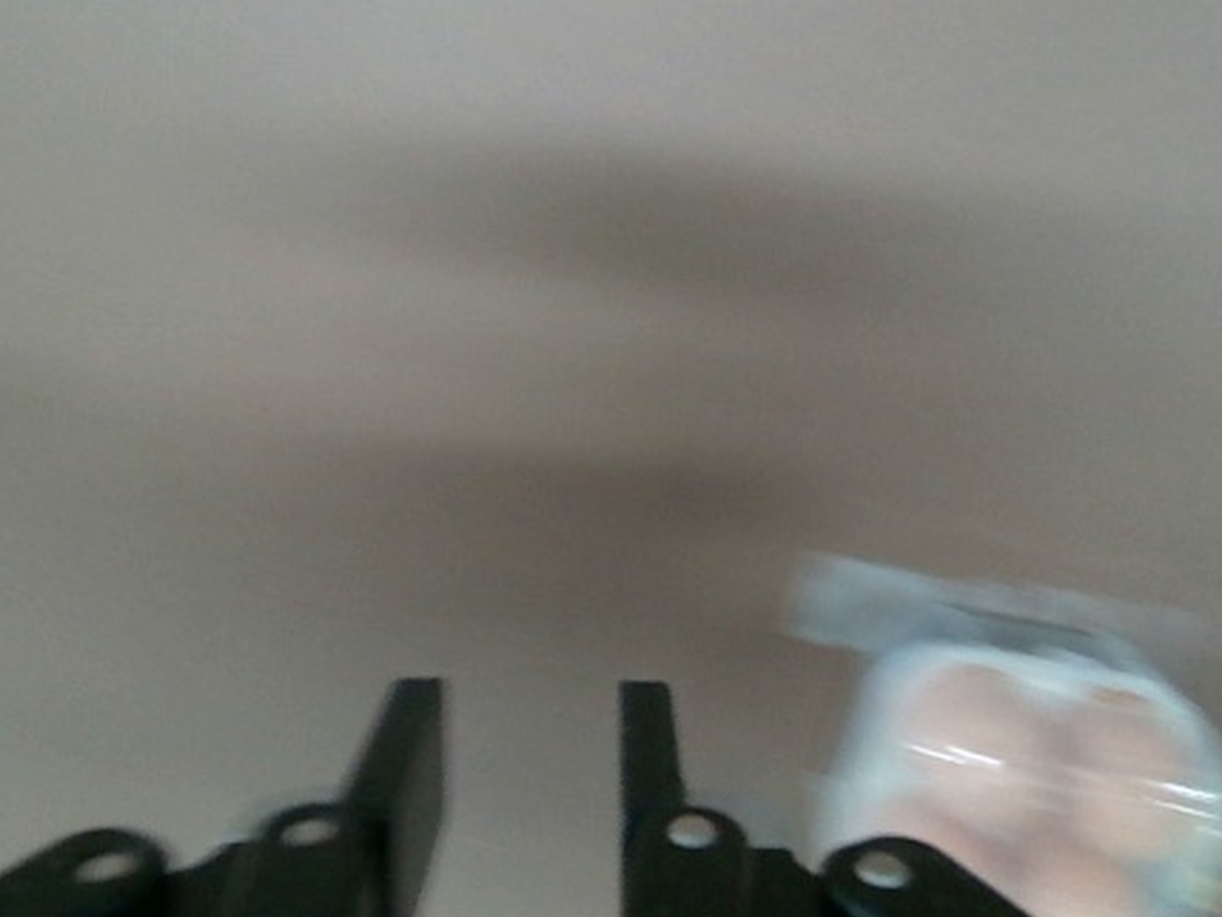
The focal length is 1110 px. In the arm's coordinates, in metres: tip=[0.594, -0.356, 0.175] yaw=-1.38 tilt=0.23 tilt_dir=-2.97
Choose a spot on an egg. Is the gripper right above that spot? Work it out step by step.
Egg: at (978, 750)
Spot straight below the gripper: (565, 347)
Error right in the picture ≈ 0.126 m
Error up in the picture ≈ -0.122 m
Picture right, in the arm's axes = (cos(yaw), sin(yaw)) = (cos(-1.38), sin(-1.38)) = (0.190, -0.982)
Picture up, in the arm's axes = (-sin(yaw), cos(yaw)) = (0.982, 0.190)
Move = error right × picture right + error up × picture up = 0.126 × (0.190, -0.982) + (-0.122) × (0.982, 0.190) = (-0.096, -0.147) m
Target = tip + move = (0.594, -0.356) + (-0.096, -0.147) = (0.498, -0.503) m
Length of the move = √((-0.096)² + (-0.147)²) = 0.176 m
Lined up (within 0.02 m)? 0.176 ≥ 0.02, so no
